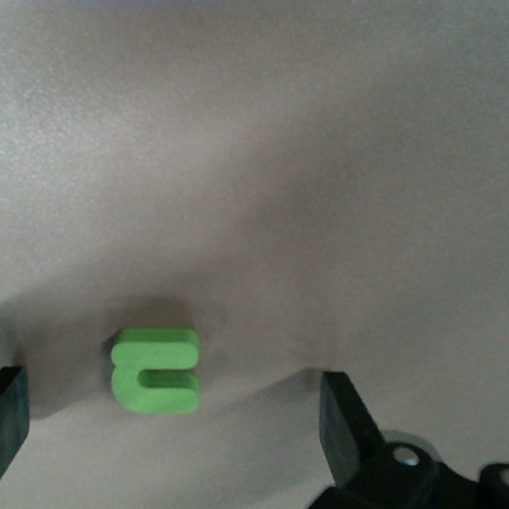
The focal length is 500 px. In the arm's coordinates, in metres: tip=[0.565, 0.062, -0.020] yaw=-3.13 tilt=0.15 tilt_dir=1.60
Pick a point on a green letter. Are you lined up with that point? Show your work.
Green letter: pixel (156, 370)
Where the gripper would land: (174, 395)
Error right in the image ≈ -0.005 m
Error up in the image ≈ 0.018 m
Image right, in the arm's axes = (cos(yaw), sin(yaw)) = (cos(-3.13), sin(-3.13)) = (-1.000, -0.012)
Image up, in the arm's axes = (-sin(yaw), cos(yaw)) = (0.012, -1.000)
Move = error right * image right + error up * image up = -0.005 * (-1.000, -0.012) + 0.018 * (0.012, -1.000) = (0.005, -0.018) m
Goal = tip + move = (0.565, 0.062) + (0.005, -0.018) = (0.570, 0.044) m
Length of the move = sqrt(0.005^2 + (-0.018)^2) = 0.019 m
Lined up (within 0.02 m)? 0.019 < 0.02, so yes
